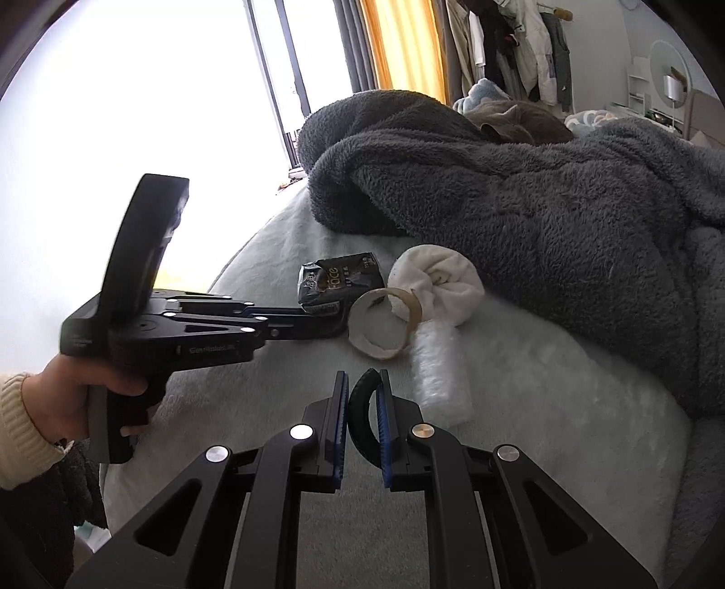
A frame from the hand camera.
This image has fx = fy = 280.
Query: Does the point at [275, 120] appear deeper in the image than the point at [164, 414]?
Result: yes
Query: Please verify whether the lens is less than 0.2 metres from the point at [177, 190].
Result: yes
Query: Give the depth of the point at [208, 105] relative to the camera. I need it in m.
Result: 1.139 metres
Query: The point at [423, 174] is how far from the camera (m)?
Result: 0.227 metres
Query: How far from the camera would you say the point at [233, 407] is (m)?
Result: 0.167 metres
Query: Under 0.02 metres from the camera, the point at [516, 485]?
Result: no
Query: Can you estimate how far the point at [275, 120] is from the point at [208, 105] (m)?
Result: 0.816 metres
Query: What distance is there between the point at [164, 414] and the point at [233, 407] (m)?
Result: 0.069 metres
